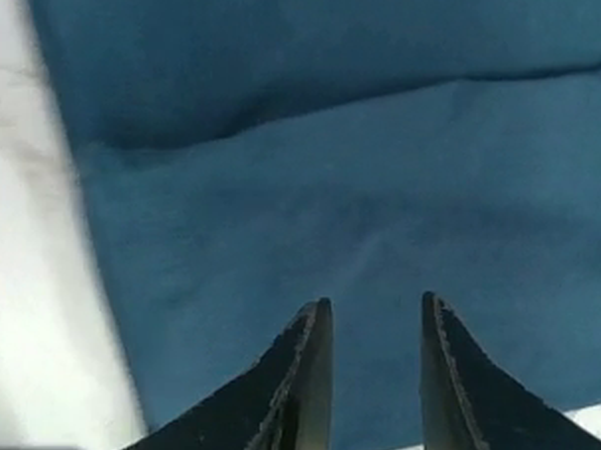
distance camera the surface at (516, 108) 22.3 centimetres.
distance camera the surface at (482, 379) Approximately 10.0 centimetres.
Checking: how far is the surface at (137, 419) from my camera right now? Close to 24.8 centimetres.
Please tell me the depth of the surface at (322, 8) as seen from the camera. Around 21.0 centimetres.
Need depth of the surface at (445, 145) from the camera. Depth: 22.4 centimetres.
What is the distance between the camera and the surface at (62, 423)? About 24.6 centimetres from the camera.
